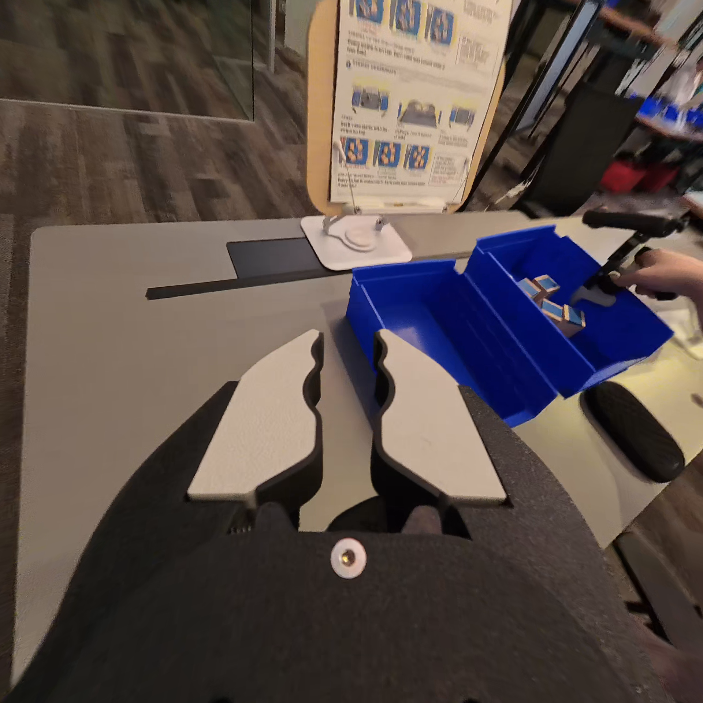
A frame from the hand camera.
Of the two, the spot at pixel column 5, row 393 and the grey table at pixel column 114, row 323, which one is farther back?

spot at pixel column 5, row 393

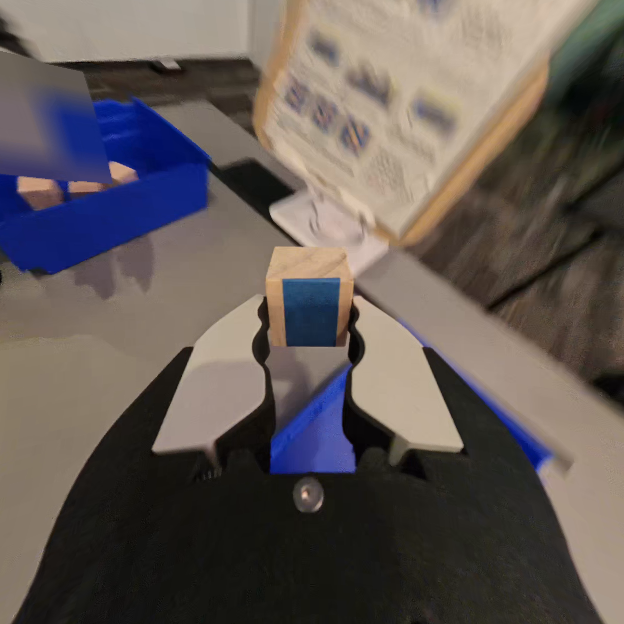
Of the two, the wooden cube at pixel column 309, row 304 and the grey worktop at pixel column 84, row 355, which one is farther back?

grey worktop

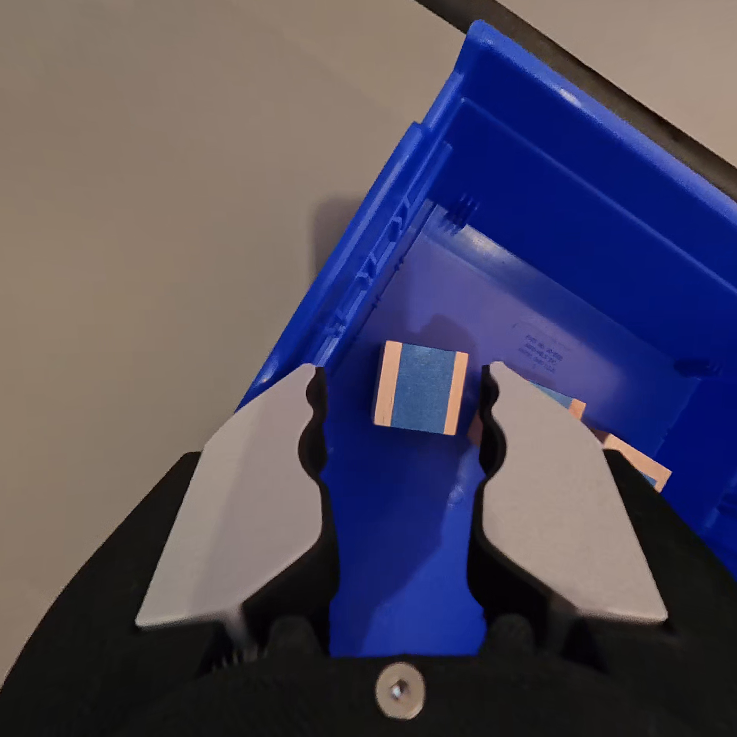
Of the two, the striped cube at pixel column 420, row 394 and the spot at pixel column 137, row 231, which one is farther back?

spot at pixel column 137, row 231

